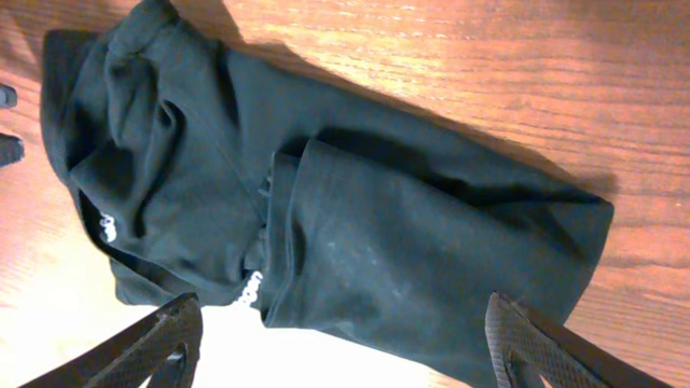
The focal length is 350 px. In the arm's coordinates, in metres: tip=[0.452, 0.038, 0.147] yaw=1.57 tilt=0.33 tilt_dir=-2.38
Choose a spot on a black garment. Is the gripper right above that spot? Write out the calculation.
Black garment: at (399, 222)
Where the gripper would land: (387, 215)
Gap right in the image ≈ 0.006 m
Gap up in the image ≈ -0.004 m
Image right, in the arm's axes = (cos(yaw), sin(yaw)) = (cos(1.57), sin(1.57)) = (0.001, 1.000)
Image up, in the arm's axes = (-sin(yaw), cos(yaw)) = (-1.000, 0.001)
Move = gap right × image right + gap up × image up = 0.006 × (0.001, 1.000) + (-0.004) × (-1.000, 0.001) = (0.004, 0.006) m
New position = tip + move = (0.452, 0.038) + (0.004, 0.006) = (0.456, 0.044) m
Length of the move = √(0.004² + 0.006²) = 0.007 m
Lined up (within 0.02 m)? 0.007 < 0.02, so yes
